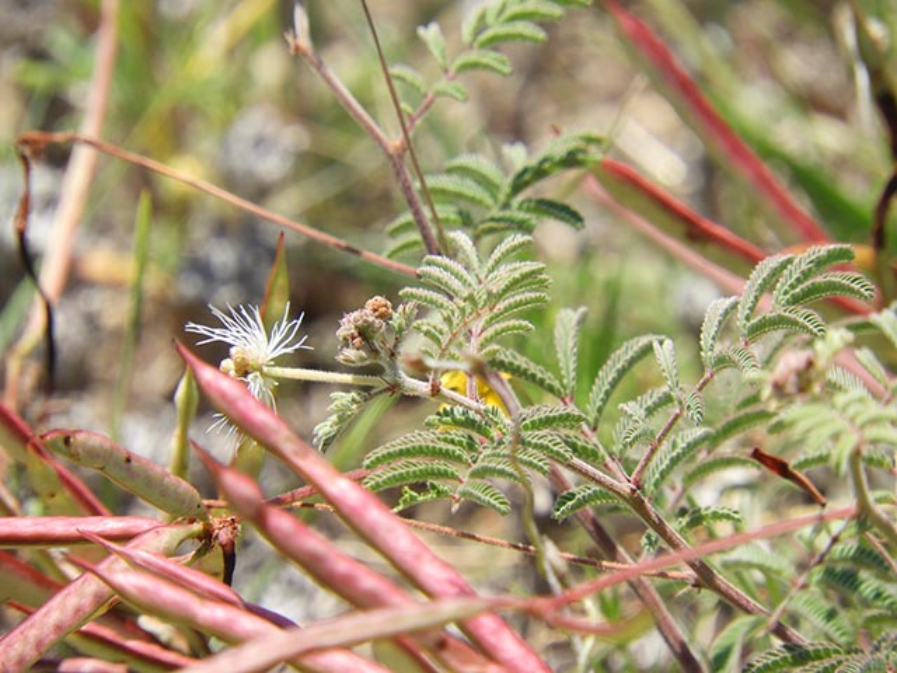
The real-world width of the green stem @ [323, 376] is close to 1 millimeter.
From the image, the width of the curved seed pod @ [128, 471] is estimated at 4 millimeters.
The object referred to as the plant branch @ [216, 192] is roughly 57 millimeters long.
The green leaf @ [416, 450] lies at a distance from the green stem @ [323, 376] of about 16 millimeters.
